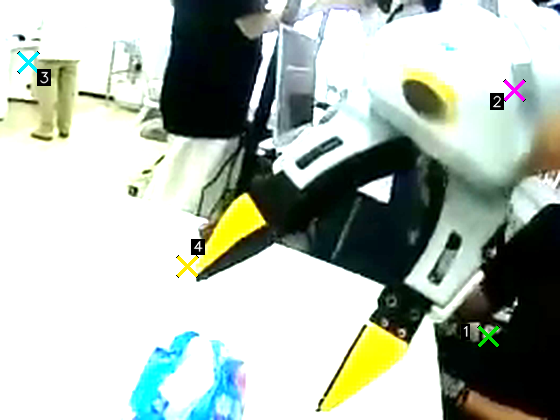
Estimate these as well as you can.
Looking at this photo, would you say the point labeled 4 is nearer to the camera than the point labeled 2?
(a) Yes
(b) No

b

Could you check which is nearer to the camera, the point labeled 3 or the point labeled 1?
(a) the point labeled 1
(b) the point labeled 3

a

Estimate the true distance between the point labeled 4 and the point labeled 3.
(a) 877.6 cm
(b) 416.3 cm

b

